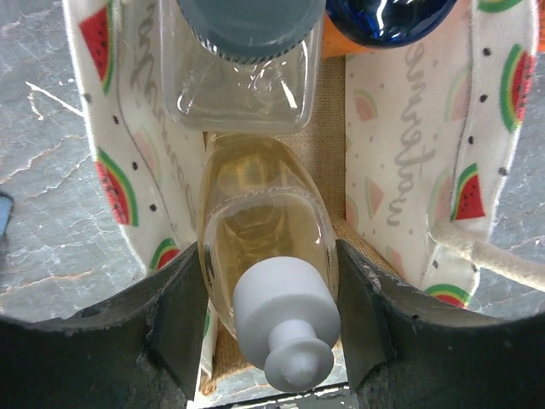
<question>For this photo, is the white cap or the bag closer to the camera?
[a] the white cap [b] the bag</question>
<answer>a</answer>
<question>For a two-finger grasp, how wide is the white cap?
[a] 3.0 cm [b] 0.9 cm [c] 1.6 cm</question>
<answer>a</answer>
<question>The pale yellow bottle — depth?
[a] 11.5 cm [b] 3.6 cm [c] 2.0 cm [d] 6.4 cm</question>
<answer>a</answer>
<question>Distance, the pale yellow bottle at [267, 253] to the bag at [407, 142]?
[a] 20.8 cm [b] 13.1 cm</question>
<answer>b</answer>
